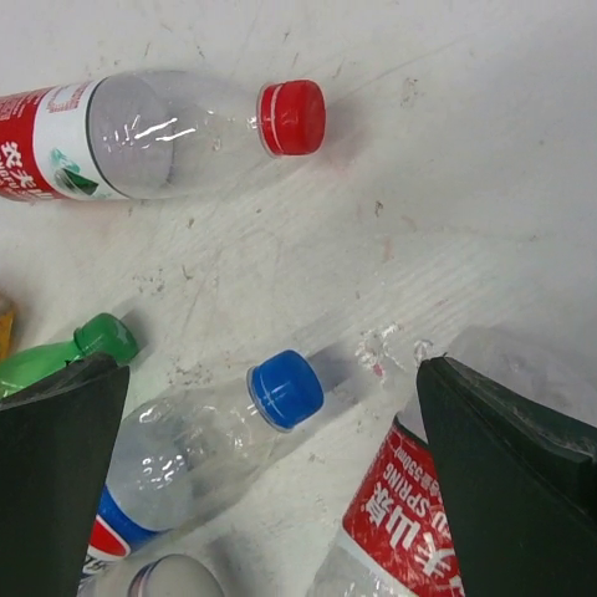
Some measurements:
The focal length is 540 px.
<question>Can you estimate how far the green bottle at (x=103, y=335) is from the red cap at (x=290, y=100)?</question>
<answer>15.4cm</answer>
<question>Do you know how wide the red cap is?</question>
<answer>2.9cm</answer>
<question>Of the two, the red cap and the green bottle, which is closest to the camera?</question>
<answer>the red cap</answer>
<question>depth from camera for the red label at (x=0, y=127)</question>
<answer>27.7cm</answer>
